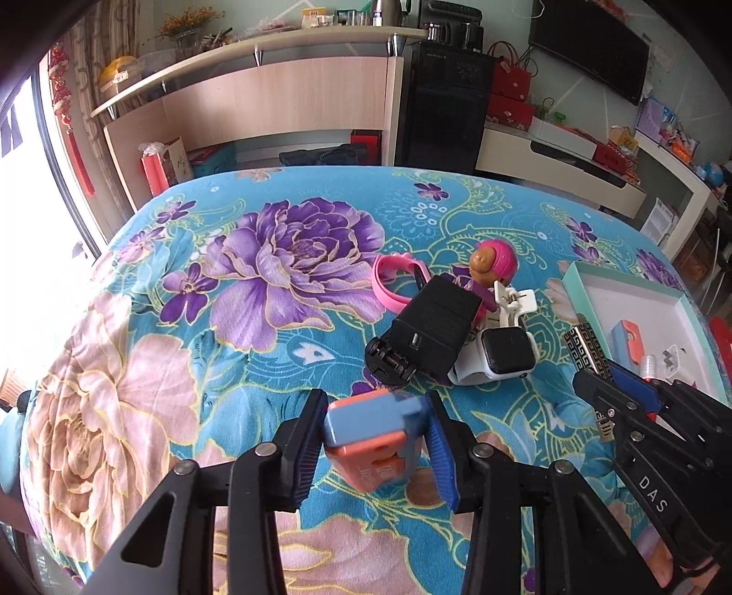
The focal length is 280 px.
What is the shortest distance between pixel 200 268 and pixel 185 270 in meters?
0.016

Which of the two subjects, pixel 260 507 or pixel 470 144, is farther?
pixel 470 144

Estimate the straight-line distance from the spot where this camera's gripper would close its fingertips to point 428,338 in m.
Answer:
0.046

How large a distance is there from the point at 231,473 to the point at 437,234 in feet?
0.929

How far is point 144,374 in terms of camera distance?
0.173 metres

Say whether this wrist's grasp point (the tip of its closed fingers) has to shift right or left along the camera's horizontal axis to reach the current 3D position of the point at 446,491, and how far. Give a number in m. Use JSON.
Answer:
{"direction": "right", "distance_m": 0.022}

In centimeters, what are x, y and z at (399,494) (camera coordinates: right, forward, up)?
(1.6, 14.3, -10.1)

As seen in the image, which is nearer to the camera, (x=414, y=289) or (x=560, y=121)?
(x=414, y=289)

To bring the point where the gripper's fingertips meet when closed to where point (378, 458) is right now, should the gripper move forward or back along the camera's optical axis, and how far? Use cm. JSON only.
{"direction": "back", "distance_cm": 3.0}

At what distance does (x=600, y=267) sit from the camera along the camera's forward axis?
23.6 centimetres

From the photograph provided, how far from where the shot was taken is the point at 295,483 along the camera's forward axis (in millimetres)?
67

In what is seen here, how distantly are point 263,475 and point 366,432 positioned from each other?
42mm

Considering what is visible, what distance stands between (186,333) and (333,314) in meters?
0.128

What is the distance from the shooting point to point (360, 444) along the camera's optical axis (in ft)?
0.308

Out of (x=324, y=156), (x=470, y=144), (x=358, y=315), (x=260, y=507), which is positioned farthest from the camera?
(x=470, y=144)

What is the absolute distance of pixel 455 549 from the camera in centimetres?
12.1

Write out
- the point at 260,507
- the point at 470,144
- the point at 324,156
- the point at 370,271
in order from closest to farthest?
the point at 260,507 < the point at 370,271 < the point at 324,156 < the point at 470,144

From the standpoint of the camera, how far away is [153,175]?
84.2cm

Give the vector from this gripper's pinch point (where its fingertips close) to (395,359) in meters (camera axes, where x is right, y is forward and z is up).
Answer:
(0.016, 0.047, 0.011)

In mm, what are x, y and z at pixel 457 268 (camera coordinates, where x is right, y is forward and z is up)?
(84, 261, 53)

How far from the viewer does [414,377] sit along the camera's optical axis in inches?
7.52

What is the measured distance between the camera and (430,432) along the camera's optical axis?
3.78 inches

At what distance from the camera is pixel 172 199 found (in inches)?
13.16

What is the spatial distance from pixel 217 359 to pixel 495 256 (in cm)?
22.3

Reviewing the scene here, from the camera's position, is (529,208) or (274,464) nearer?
(274,464)

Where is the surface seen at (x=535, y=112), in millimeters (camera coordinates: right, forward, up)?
(928, 1044, 1186)

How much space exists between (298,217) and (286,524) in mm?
293
